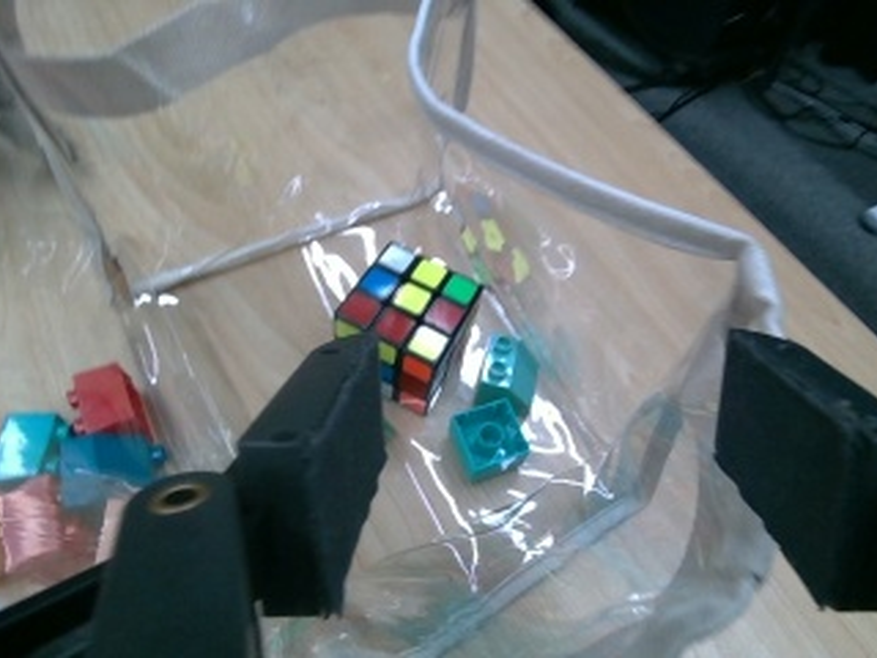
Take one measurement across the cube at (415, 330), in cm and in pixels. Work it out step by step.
Actual size ≈ 5.8 cm
Endpoints: (348, 297), (456, 351)
Apparent size = √((456 - 348)² + (351 - 297)²) = 121 px
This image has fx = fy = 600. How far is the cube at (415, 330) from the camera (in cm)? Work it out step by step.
Distance = focal length × actual size / apparent size = 600 × 5.8 / 121 = 28.8 cm
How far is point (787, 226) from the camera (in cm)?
148.2
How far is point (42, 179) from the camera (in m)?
0.36
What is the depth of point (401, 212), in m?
0.40
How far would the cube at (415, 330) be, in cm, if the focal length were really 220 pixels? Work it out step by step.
Distance = focal length × actual size / apparent size = 220 × 5.8 / 121 = 10.5 cm
